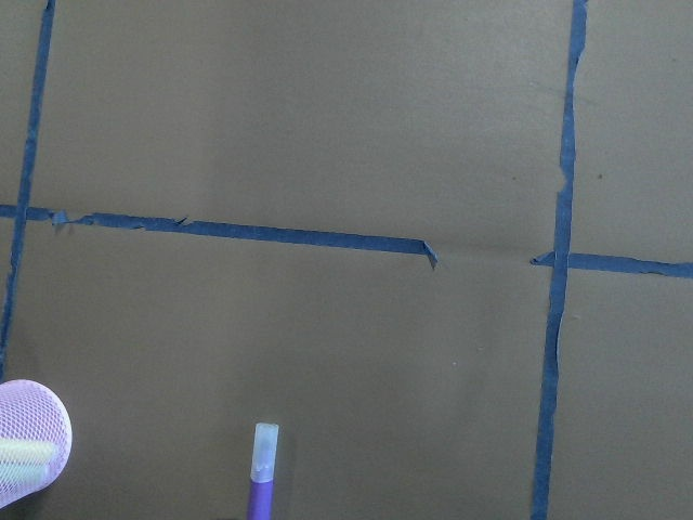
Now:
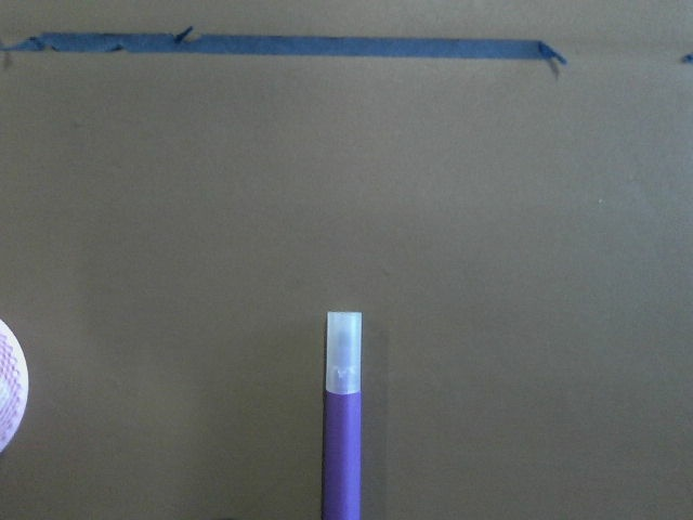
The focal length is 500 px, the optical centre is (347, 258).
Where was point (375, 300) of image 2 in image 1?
[290, 416]
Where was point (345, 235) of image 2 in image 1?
[275, 369]
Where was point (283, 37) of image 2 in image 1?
[246, 226]
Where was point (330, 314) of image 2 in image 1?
[258, 426]
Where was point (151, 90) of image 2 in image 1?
[158, 258]
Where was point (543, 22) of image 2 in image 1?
[427, 226]
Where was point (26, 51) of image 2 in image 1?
[82, 224]
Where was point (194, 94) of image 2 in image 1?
[185, 263]
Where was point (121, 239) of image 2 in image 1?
[132, 357]
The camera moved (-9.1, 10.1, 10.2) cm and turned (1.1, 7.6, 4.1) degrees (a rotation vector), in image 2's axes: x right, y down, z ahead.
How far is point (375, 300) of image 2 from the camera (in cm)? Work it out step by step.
In image 1: (290, 416)
Lens distortion: small
Corrected for the turn = (290, 416) rotated by (-1.1, -7.6, -4.1) degrees = (233, 437)
Shift in x = 233 - 375 = -142 px
Pixels from centre = 233 - 347 = -114 px
Depth = (focal length × move right - pixels from centre × move ahead) / shift = (500 × (-9.1) - (-114) × 10.2) / (-142) = (-4550 - (-1162.8)) / (-142) = -3387.2 / (-142) = 23.9 cm
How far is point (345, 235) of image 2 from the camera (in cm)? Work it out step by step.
In image 1: (275, 369)
Lens distortion: small
Corrected for the turn = (275, 369) rotated by (-1.1, -7.6, -4.1) degrees = (214, 390)
Shift in y = 390 - 235 = 155 px
Pixels from centre = 390 - 258 = 132 px
Depth = (focal length × move down - pixels from centre × move ahead) / shift = (500 × 10.1 - 132 × 10.2) / 155 = (5050 - 1346.4) / 155 = 3703.6 / 155 = 23.9 cm
